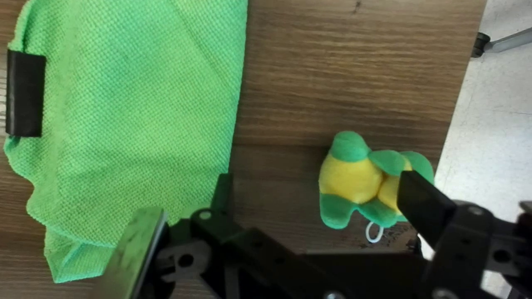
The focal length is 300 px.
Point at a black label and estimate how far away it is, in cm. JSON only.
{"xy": [24, 93], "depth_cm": 17.5}
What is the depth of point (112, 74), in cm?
15.8
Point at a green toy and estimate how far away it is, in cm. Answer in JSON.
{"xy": [366, 182], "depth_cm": 16.2}
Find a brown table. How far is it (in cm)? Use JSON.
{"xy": [345, 83], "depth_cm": 18.0}
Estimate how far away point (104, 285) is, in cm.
8.1
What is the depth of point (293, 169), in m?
0.197
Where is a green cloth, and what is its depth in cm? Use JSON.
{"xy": [136, 116], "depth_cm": 17.1}
